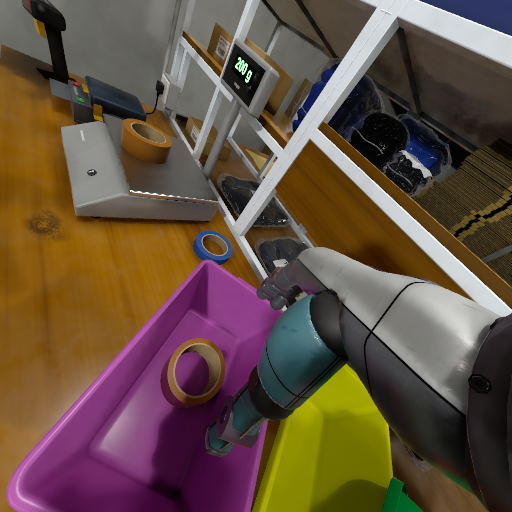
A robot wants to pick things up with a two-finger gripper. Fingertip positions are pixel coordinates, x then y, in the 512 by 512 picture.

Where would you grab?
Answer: [[150, 385], [183, 377]]

